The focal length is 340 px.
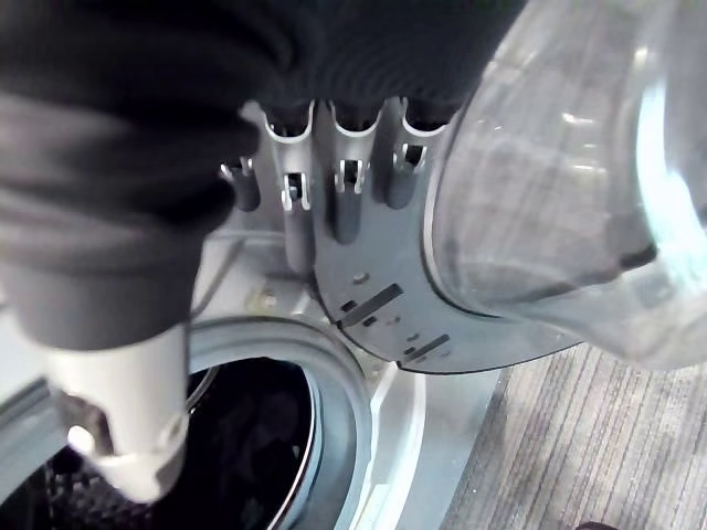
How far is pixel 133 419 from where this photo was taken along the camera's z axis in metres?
0.072

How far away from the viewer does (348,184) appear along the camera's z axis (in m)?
0.146

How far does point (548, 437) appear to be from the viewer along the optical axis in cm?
66.7

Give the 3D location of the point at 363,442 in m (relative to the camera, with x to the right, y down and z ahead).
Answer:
(0.019, 0.164, 0.361)

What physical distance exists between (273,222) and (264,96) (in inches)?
4.77

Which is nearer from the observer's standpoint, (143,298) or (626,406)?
(143,298)

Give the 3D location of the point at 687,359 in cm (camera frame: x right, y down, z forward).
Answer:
(18.5, 4.0, 18.6)

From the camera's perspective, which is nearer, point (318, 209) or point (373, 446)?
point (318, 209)

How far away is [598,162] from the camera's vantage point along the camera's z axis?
18.2 centimetres

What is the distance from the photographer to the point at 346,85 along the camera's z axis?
69 millimetres

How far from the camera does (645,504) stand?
0.606 metres

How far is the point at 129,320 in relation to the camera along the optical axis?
0.061 meters

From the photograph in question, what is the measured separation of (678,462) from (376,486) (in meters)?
0.607

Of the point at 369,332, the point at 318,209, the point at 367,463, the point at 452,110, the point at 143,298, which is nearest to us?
the point at 143,298

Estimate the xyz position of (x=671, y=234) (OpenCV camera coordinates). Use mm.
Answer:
(154, -24, 163)

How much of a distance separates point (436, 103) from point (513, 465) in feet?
2.439

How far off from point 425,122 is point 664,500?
0.849 meters

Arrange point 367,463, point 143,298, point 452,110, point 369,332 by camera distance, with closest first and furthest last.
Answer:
point 143,298 → point 452,110 → point 369,332 → point 367,463

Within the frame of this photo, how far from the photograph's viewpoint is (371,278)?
0.773 feet

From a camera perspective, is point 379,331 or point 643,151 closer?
point 643,151

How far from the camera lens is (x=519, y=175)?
192mm

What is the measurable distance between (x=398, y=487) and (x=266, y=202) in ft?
1.326

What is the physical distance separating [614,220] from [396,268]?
12.0 cm
